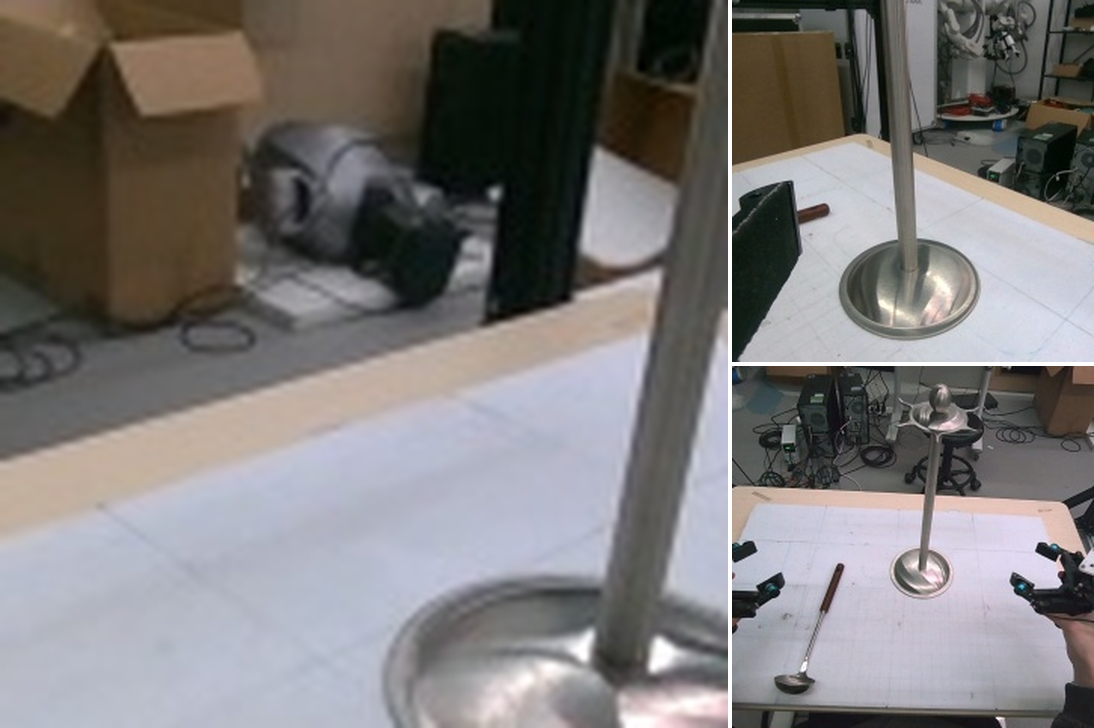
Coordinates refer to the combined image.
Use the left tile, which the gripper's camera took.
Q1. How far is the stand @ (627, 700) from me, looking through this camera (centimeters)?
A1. ~42.1 cm

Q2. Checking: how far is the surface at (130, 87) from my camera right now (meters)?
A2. ~2.294 m

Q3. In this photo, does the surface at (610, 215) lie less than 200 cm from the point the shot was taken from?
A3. no

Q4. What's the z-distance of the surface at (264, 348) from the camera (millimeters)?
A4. ~2509 mm

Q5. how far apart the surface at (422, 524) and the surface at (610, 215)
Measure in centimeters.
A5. ~229.0 cm

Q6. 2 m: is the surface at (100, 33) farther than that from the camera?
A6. yes

